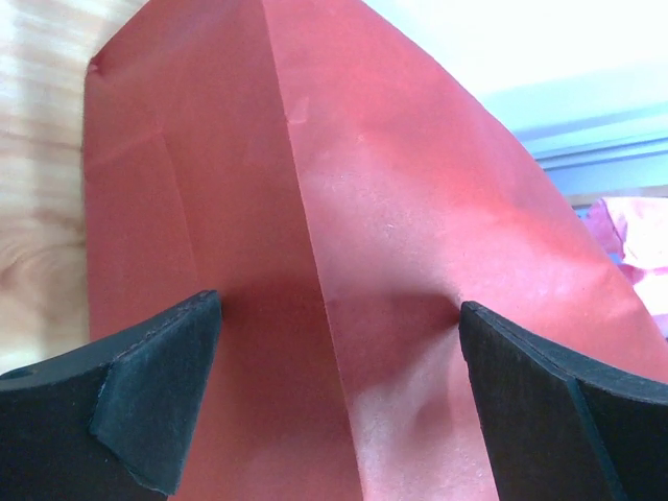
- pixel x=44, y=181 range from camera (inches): 6.9
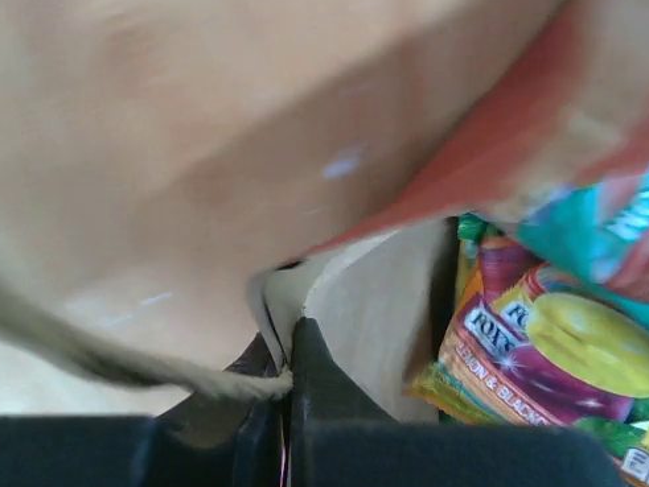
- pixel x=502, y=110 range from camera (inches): 9.1
